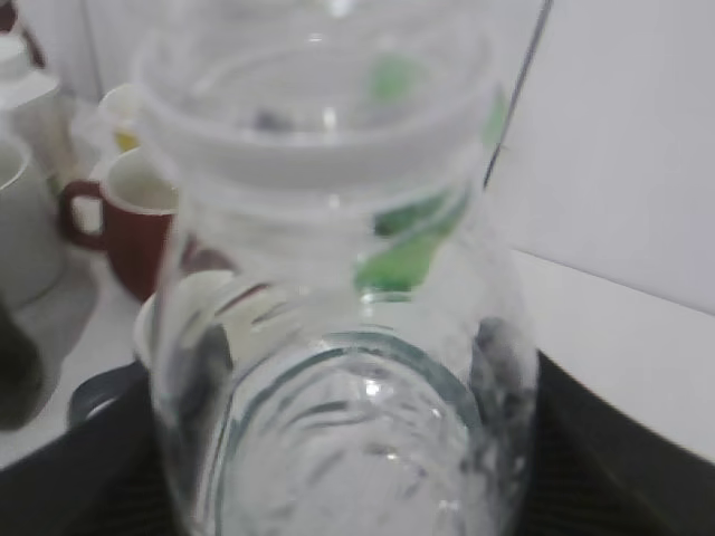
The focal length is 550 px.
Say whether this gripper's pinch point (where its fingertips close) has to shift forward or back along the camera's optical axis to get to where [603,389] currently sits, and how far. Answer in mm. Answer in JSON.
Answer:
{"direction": "forward", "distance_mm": 234}

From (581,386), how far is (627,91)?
325 mm

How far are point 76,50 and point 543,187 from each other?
0.479 m

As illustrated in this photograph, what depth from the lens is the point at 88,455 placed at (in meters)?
0.071

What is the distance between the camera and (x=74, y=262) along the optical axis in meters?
0.392

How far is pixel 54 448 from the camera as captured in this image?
0.238 feet

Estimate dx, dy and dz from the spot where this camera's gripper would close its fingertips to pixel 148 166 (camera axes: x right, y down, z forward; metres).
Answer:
(-0.143, -0.080, 0.254)

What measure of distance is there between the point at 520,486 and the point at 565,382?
0.021m

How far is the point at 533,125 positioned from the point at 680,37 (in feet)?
0.337

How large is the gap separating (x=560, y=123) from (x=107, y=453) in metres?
0.380

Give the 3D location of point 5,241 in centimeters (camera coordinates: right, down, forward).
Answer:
(-20.8, -0.4, 32.4)

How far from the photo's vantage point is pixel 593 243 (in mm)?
426

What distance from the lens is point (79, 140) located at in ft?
1.676

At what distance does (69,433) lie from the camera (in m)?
0.077

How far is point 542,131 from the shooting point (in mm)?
398

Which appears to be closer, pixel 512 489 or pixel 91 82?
pixel 512 489

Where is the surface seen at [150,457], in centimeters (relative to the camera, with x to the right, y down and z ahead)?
(-2.9, 2.9, 7.5)

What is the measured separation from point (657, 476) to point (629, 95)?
13.73 inches

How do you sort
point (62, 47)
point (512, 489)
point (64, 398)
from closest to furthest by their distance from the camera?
point (512, 489)
point (64, 398)
point (62, 47)

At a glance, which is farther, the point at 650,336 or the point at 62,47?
the point at 62,47

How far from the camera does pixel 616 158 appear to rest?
383 mm

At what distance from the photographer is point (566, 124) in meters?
0.388

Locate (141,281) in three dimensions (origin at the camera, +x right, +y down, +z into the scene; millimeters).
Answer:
(-136, 21, 343)

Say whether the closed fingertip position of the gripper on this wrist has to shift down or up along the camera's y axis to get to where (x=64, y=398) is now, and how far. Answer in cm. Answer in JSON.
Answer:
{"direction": "down", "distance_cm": 6.0}

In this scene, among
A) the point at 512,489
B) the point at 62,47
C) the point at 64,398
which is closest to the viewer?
the point at 512,489

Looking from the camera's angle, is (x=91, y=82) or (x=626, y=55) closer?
(x=626, y=55)

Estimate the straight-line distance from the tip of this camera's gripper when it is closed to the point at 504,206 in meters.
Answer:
0.349
